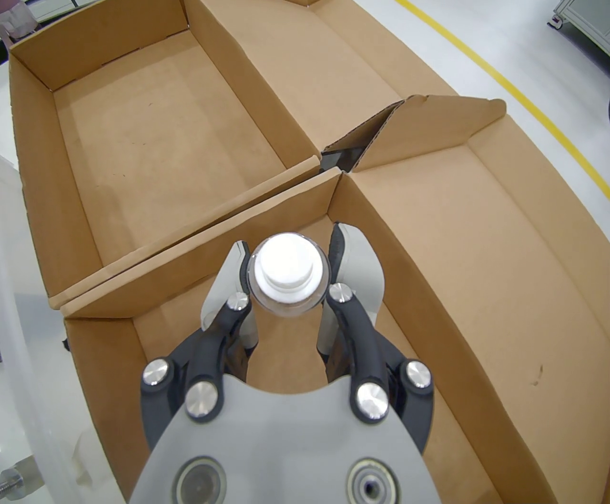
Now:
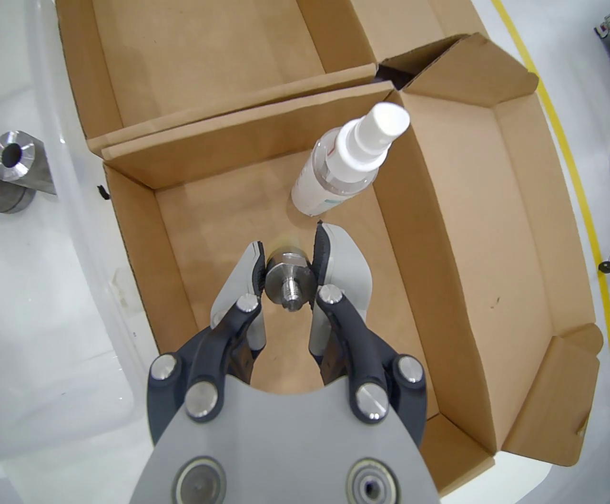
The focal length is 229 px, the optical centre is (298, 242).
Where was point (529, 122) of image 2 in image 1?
[511, 145]
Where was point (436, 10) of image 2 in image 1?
[381, 71]
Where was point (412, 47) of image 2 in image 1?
[358, 119]
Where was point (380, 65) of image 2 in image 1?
[323, 153]
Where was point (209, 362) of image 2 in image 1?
on the gripper
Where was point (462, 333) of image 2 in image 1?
[505, 429]
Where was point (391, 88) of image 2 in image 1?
[339, 173]
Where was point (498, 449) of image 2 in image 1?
out of view
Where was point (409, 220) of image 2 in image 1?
[403, 297]
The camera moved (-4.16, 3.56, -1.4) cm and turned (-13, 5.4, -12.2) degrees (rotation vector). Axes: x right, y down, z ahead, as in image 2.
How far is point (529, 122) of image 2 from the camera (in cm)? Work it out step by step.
In image 1: (511, 145)
Lens distortion: too large to triangulate
Depth: about 25.8 cm
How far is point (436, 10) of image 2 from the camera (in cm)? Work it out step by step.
In image 1: (381, 71)
Lens distortion: too large to triangulate
Depth: about 27.1 cm
